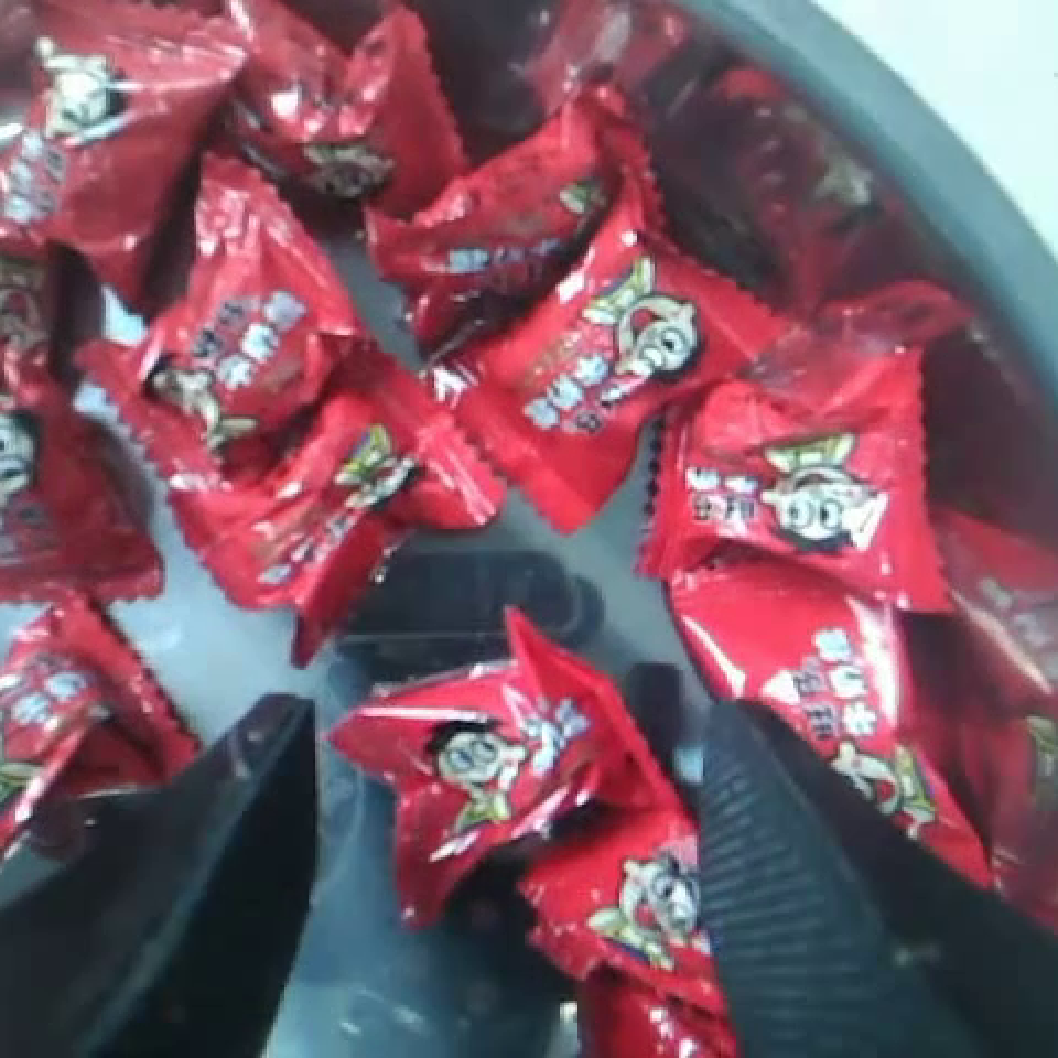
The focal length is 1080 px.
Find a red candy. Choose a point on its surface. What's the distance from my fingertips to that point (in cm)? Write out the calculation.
Where the fingertips would meet: pixel (516, 771), depth ≈ 12.0 cm
Red candy: pixel (135, 82), depth ≈ 13.1 cm
Forward = object depth − fingertip depth = 13.1 − 12.0 = 1.1 cm
Right of the fingertips ≈ -4.6 cm
Down from the fingertips ≈ -8.0 cm
Total distance = √(forward² + right² + down²) = √(1.1² + (-4.6)² + (-8.0)²) = 9.3 cm
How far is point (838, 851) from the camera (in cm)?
8.5
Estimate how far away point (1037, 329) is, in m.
0.117
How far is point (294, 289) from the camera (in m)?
0.135
